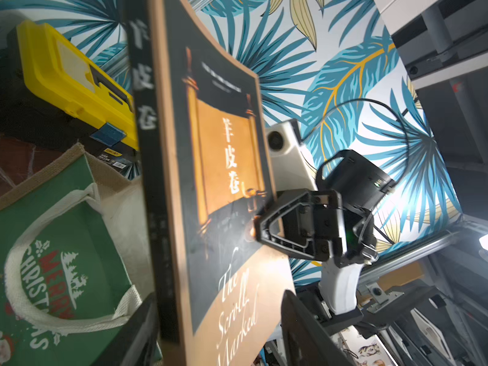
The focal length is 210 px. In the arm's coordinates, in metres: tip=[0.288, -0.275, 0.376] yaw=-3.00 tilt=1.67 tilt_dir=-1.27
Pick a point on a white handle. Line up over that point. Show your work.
White handle: at (46, 322)
Spot straight below the gripper: (203, 307)
Offset right in the image ≈ 0.005 m (measured in the arm's xy plane; from this camera angle, the point appears left of the landing spot)
Offset up in the image ≈ 0.094 m (measured in the arm's xy plane; from this camera angle, the point appears below the landing spot)
Image right, in the arm's axes = (cos(yaw), sin(yaw)) = (cos(-3.00), sin(-3.00)) = (-0.990, -0.141)
Image up, in the arm's axes = (-sin(yaw), cos(yaw)) = (0.141, -0.990)
Move = offset right * image right + offset up * image up = 0.005 * (-0.990, -0.141) + 0.094 * (0.141, -0.990) = (0.008, -0.094) m
New position = tip + move = (0.288, -0.275) + (0.008, -0.094) = (0.296, -0.369) m
Length of the move = sqrt(0.008^2 + (-0.094)^2) = 0.094 m
Lined up before moving (within 0.02 m)? 0.094 >= 0.02, so no
